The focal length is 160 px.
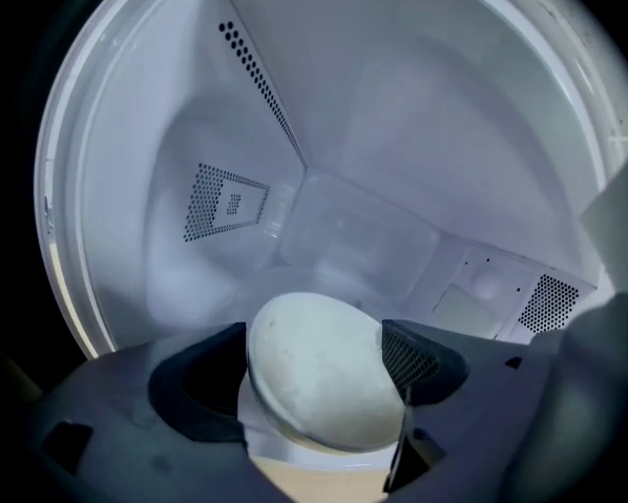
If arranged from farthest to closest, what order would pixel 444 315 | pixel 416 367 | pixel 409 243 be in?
pixel 409 243, pixel 444 315, pixel 416 367

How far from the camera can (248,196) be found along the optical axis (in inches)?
5.39

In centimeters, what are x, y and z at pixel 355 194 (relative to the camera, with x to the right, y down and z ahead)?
(6.7, -9.1, 24.1)

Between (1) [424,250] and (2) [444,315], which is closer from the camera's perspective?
(2) [444,315]

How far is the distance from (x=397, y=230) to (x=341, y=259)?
0.110 metres

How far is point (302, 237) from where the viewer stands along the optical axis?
0.878 ft

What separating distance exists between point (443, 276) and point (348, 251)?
0.169 metres

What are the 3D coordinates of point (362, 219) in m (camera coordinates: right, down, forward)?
(0.081, -0.052, 0.254)

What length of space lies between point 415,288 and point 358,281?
115mm

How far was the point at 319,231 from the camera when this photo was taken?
26.4cm

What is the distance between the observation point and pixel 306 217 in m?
0.260

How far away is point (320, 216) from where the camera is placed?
0.258m

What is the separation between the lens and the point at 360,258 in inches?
10.72

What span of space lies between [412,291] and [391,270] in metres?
0.067

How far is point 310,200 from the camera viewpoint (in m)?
0.252

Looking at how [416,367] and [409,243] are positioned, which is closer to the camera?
[416,367]

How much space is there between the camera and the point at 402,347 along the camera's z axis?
64 millimetres
